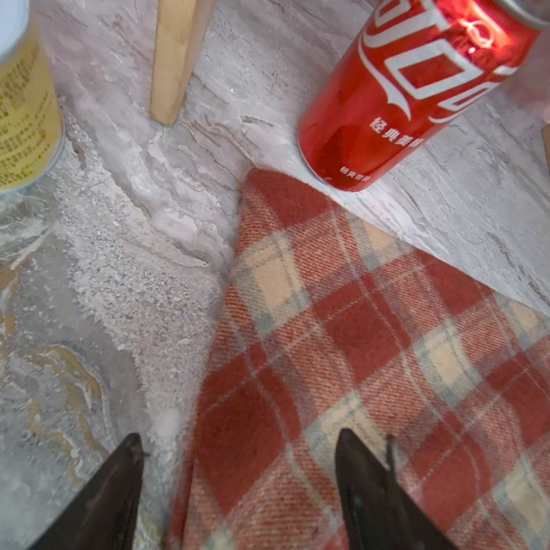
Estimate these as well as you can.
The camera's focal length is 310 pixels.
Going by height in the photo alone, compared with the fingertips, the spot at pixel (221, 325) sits higher.
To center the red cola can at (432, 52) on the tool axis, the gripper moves 79 mm right and 106 mm up.
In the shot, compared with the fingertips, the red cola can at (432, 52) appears higher.
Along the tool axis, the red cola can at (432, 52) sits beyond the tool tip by 89 mm.
